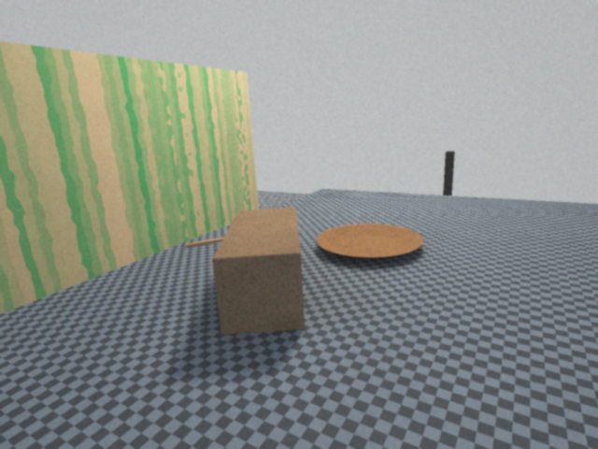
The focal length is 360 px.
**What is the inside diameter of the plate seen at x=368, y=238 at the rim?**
15 cm

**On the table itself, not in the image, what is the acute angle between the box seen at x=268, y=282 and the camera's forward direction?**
1°

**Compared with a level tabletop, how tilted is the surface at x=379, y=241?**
0°

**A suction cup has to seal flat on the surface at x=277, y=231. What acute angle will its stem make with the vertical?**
0°

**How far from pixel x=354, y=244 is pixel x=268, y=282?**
26 cm

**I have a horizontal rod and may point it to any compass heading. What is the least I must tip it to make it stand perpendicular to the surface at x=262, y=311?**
0°

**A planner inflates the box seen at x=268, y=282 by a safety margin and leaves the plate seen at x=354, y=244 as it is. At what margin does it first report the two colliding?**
3 cm

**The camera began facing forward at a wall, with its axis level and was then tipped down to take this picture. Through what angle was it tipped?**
16°

